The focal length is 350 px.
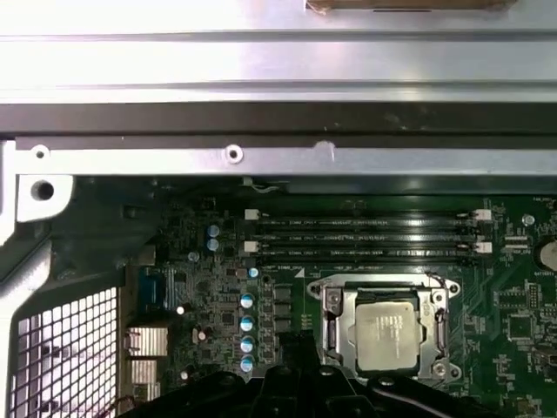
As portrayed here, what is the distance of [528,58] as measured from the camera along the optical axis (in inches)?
10.29

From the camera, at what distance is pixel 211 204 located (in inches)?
9.30

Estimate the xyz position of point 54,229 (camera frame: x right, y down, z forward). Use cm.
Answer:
(-6.7, 0.5, 10.3)

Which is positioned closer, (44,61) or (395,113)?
(395,113)

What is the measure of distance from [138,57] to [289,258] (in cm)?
19.2

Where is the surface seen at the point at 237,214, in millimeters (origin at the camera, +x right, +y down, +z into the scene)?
(-27, 1, 235)

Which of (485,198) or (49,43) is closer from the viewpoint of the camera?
(485,198)

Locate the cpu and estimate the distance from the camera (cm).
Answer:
(389, 340), 22.3 cm

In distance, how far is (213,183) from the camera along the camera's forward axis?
0.19 meters

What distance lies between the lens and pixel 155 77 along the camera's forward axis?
26.3 cm

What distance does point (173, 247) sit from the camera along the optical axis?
0.23m

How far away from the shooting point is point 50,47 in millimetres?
265

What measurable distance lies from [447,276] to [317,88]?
0.540 feet

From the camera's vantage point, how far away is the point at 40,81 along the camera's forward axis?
264mm

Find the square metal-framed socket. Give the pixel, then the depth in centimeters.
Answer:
(331,324), 22.6 centimeters

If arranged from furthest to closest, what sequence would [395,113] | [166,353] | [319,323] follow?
[319,323]
[166,353]
[395,113]

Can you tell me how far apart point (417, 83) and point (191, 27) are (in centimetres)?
17.8

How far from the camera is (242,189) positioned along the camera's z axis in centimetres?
21.8

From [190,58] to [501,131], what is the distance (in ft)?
0.78
